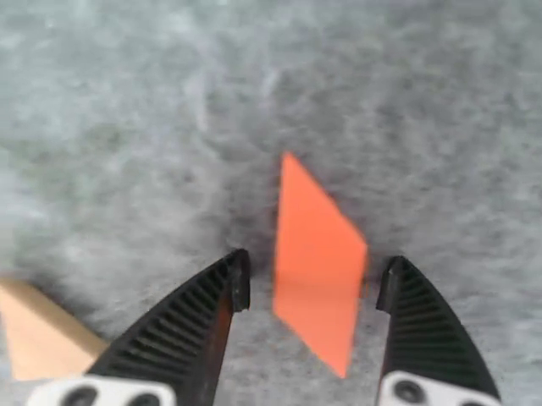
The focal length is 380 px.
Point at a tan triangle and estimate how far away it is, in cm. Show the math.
Position in the image: (34, 334)
Edge pixels: (11, 368), (58, 305)
Size in pixels = √((58 − 11)² + (368 − 305)²) = 79 px
Real size ≈ 2.6 cm
Depth = focal length × real size / size in pixels = 380 × 2.6 / 79 = 12.5 cm
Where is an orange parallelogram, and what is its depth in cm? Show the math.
Position in the image: (317, 261)
Edge pixels: (275, 262), (366, 268)
Size in pixels = √((366 − 275)² + (268 − 262)²) = 91 px
Real size ≈ 2.9 cm
Depth = focal length × real size / size in pixels = 380 × 2.9 / 91 = 12.1 cm
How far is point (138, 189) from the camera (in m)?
0.11
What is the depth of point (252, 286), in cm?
12.4
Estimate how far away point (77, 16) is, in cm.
9.9
